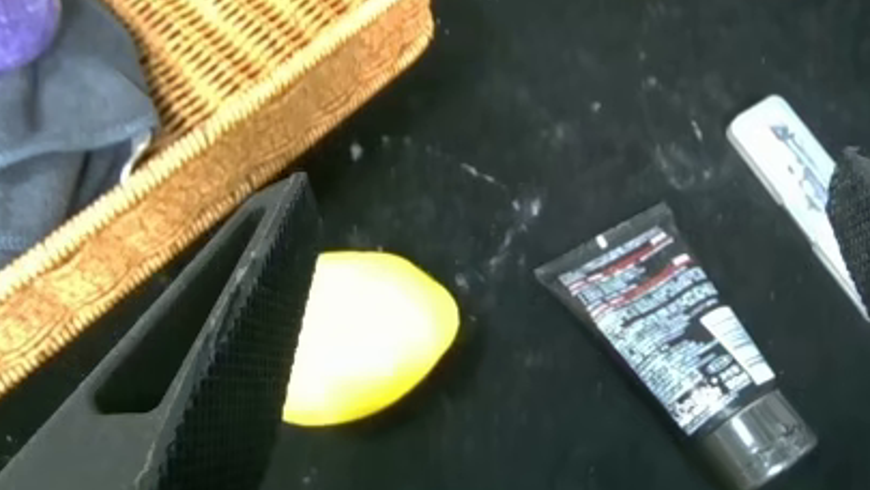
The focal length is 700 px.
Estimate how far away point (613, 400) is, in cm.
31.5
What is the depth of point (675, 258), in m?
0.326
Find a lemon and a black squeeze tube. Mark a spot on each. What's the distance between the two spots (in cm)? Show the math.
Lemon: at (381, 323), depth ≈ 25.9 cm
Black squeeze tube: at (628, 280), depth ≈ 32.2 cm
Difference across the image ≈ 10.3 cm
Depth difference = 32.2 − 25.9 = 6.3 cm
Total distance = √(difference across the image² + depth difference²) = √(10.3² + 6.3²) = 12.1 cm
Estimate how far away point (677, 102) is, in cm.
37.6
